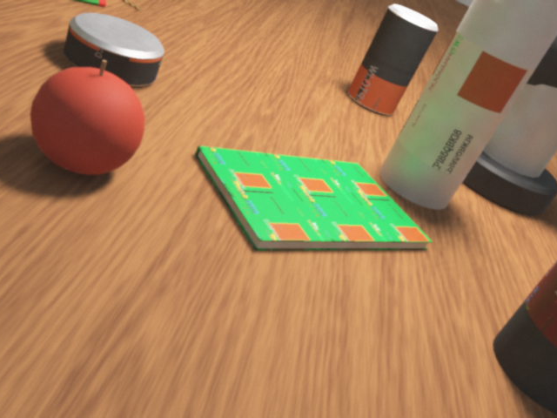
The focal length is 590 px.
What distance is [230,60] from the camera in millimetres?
699

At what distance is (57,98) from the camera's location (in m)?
0.350

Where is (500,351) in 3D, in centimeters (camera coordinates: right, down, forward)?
(14.9, 9.6, 39.9)

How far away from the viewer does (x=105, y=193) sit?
15.04 inches

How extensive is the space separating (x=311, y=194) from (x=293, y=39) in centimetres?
48.8

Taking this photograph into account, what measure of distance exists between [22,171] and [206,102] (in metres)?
0.235

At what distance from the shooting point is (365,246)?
453 millimetres

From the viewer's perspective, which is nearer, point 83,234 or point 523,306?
point 83,234

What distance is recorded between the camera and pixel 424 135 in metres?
0.541

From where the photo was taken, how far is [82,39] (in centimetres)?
49.9

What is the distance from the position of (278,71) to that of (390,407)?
502mm

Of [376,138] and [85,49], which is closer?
[85,49]

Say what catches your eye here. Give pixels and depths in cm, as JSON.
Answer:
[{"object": "book", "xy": [307, 203], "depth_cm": 45.9}, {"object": "can", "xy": [114, 46], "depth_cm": 50.0}]

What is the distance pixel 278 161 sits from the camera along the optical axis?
0.501 metres

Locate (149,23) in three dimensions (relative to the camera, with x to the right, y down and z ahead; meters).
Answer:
(-0.152, -0.217, 0.694)

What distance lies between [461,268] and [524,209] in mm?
200

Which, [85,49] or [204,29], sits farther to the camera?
[204,29]

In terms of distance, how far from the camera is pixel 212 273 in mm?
358
